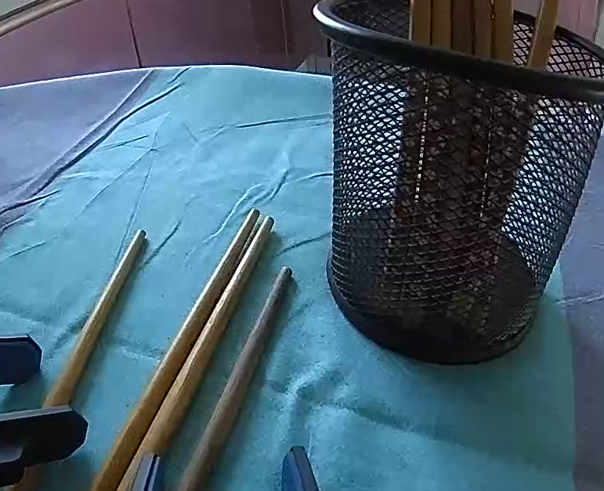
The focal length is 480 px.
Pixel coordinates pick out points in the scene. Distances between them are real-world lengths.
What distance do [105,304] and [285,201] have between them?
89 mm

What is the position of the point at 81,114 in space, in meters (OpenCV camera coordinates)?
(-0.143, -0.095, 0.294)

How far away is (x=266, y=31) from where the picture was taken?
1784 mm

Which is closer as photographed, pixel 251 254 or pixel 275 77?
pixel 251 254

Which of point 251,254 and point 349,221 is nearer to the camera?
point 349,221

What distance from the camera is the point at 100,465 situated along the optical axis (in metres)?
0.12

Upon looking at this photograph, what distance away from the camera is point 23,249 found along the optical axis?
18.9 centimetres

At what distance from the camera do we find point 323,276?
6.85 inches

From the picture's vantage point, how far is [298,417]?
0.13 meters

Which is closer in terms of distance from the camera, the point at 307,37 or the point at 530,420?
the point at 530,420

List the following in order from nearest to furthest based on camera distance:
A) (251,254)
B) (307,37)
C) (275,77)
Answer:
(251,254) → (275,77) → (307,37)

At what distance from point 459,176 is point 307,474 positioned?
7.7cm

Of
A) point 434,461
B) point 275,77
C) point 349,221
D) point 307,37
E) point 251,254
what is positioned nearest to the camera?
point 434,461

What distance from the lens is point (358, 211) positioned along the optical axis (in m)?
0.14

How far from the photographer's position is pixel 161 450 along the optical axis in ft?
0.39

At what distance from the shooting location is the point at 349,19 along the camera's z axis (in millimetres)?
134

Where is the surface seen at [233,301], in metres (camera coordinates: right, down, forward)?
(-0.023, 0.019, 0.160)

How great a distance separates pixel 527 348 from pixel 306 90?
0.676 ft

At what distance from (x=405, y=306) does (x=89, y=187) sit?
6.56 inches

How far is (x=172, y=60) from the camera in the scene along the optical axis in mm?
1164

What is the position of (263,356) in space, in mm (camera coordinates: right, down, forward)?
(-12, 34, 146)

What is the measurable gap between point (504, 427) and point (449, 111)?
0.09 metres

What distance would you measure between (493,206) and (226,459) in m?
0.10
